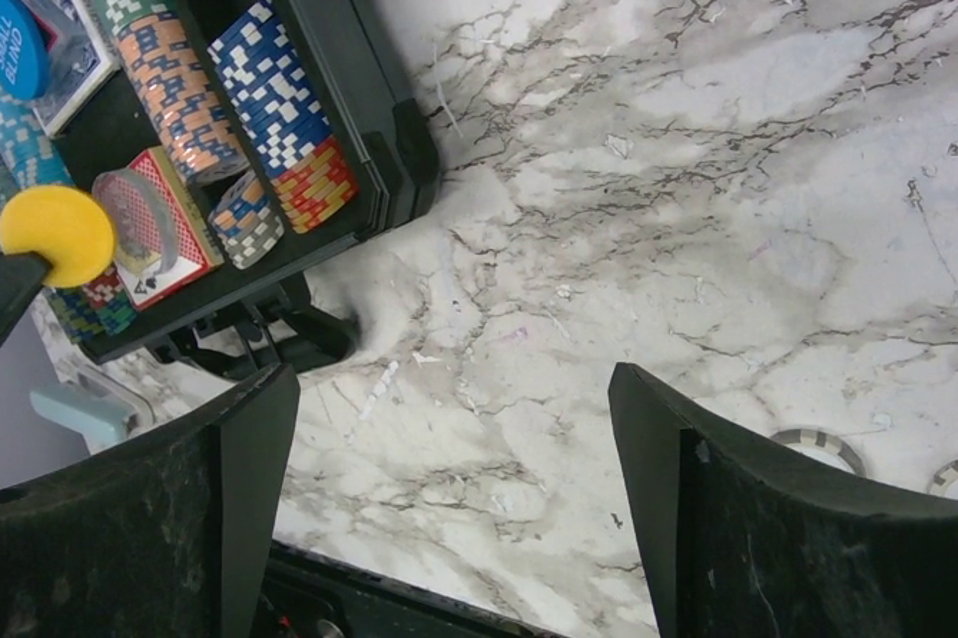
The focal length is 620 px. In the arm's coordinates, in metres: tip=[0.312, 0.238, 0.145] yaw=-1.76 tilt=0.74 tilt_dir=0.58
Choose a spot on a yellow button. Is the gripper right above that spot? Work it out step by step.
Yellow button: at (55, 223)
Spot straight below the gripper: (637, 246)
Offset right in the image ≈ -0.251 m
Offset up in the image ≈ 0.001 m
Image right, in the arm's axes = (cos(yaw), sin(yaw)) = (cos(-1.76), sin(-1.76)) = (-0.188, -0.982)
Image up, in the arm's axes = (-sin(yaw), cos(yaw)) = (0.982, -0.188)
Move = offset right · image right + offset up · image up = -0.251 · (-0.188, -0.982) + 0.001 · (0.982, -0.188) = (0.048, 0.246) m
Goal = tip + move = (0.312, 0.238) + (0.048, 0.246) = (0.360, 0.484) m
Length of the move = √(0.048² + 0.246²) = 0.251 m
Lined up (within 0.02 m)? 0.251 ≥ 0.02, so no
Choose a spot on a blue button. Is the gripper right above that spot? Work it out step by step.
Blue button: at (12, 36)
Spot straight below the gripper: (637, 246)
Offset right in the image ≈ -0.293 m
Offset up in the image ≈ 0.085 m
Image right, in the arm's axes = (cos(yaw), sin(yaw)) = (cos(-1.76), sin(-1.76)) = (-0.188, -0.982)
Image up, in the arm's axes = (-sin(yaw), cos(yaw)) = (0.982, -0.188)
Move = offset right · image right + offset up · image up = -0.293 · (-0.188, -0.982) + 0.085 · (0.982, -0.188) = (0.139, 0.272) m
Goal = tip + move = (0.312, 0.238) + (0.139, 0.272) = (0.451, 0.510) m
Length of the move = √(0.139² + 0.272²) = 0.305 m
Lined up (within 0.02 m)? 0.305 ≥ 0.02, so no
